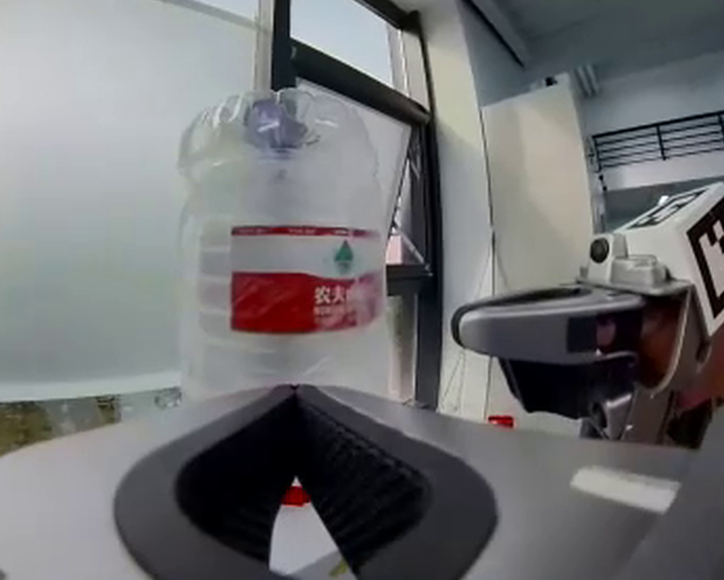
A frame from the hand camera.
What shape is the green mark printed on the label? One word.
Triangular

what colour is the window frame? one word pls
Black

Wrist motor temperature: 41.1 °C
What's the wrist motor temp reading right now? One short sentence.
The wrist motor is at 41.1 °C.

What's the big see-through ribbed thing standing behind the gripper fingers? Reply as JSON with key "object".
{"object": "plastic water bottle"}

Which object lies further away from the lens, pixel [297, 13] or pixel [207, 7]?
Pixel [297, 13] is the more distant one.

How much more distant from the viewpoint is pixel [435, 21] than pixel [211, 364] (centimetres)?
Depth difference is 111.8 cm.

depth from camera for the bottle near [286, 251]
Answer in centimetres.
Around 27.4 cm.

